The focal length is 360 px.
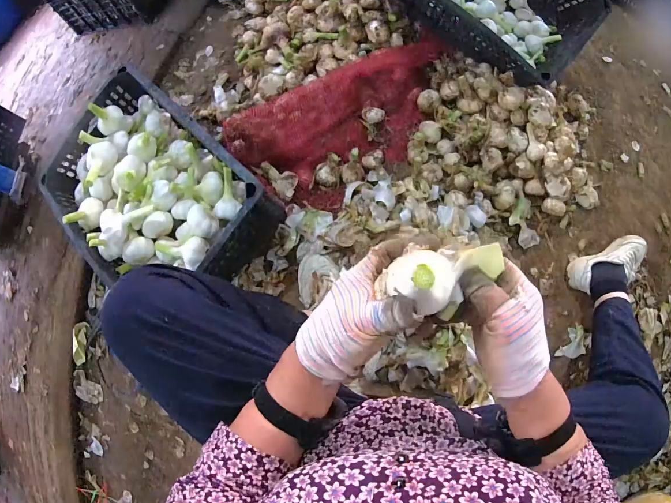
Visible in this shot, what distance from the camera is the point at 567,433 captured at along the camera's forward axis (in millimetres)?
255

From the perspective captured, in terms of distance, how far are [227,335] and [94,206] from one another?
15.77 inches

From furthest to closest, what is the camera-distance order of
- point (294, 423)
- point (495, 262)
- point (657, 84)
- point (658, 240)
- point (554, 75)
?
point (657, 84) → point (658, 240) → point (554, 75) → point (294, 423) → point (495, 262)

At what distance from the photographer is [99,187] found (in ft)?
1.809

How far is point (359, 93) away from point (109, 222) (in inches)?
22.09

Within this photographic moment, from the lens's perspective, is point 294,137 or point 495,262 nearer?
point 495,262

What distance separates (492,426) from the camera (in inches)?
12.53

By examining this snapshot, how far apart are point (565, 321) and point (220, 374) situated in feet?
2.314

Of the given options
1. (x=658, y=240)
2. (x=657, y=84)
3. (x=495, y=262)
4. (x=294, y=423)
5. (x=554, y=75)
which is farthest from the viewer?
(x=657, y=84)

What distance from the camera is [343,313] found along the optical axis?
29.9 cm

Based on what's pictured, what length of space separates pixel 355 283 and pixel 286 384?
113 mm

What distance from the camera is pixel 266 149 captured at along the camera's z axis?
28.83 inches

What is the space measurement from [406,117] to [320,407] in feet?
2.151

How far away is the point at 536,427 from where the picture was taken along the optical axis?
263 mm

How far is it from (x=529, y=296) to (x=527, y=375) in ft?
0.230

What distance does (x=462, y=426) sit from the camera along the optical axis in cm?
34.6

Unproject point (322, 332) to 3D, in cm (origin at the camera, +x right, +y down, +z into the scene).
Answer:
(-1.2, 7.0, 30.4)

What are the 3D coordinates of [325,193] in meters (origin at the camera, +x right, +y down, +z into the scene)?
(-0.023, -0.120, 0.740)

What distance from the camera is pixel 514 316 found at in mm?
265

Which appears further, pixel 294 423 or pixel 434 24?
pixel 434 24

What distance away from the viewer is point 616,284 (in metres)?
0.561

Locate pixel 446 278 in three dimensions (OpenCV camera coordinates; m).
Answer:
(0.090, 0.021, 0.282)

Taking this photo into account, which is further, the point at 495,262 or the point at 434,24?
the point at 434,24
